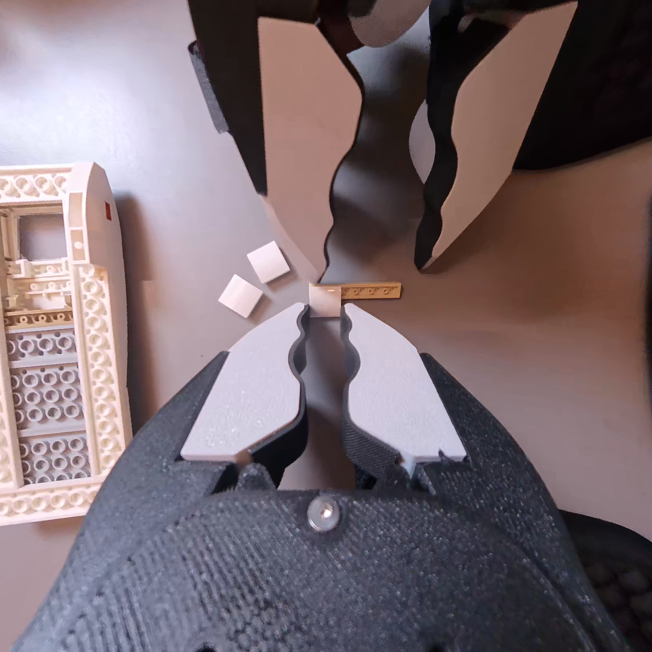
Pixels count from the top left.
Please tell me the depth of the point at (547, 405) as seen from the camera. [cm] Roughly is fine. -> 16 cm
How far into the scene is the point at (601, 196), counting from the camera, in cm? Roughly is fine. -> 16 cm
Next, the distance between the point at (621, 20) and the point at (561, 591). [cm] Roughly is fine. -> 24 cm
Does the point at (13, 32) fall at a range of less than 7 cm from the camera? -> no
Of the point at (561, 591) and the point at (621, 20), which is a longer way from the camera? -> the point at (621, 20)
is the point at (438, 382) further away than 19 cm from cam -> no
